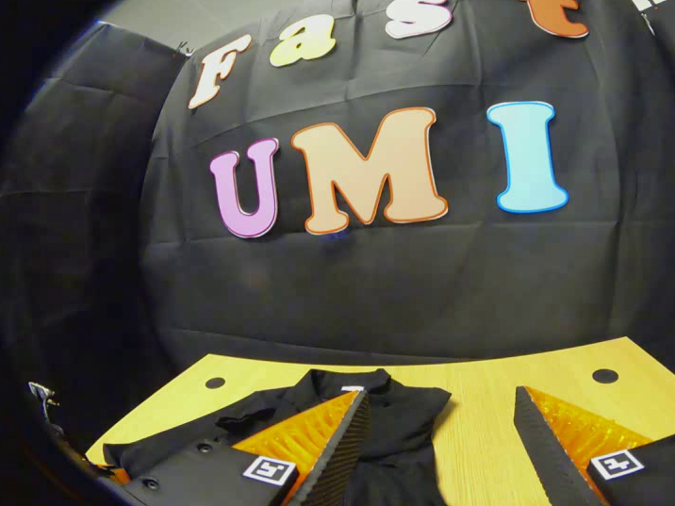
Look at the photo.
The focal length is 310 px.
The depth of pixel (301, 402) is 470 millimetres.
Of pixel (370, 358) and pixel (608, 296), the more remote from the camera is pixel (370, 358).
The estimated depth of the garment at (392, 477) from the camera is 264 millimetres.
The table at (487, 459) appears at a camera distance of 268 millimetres.
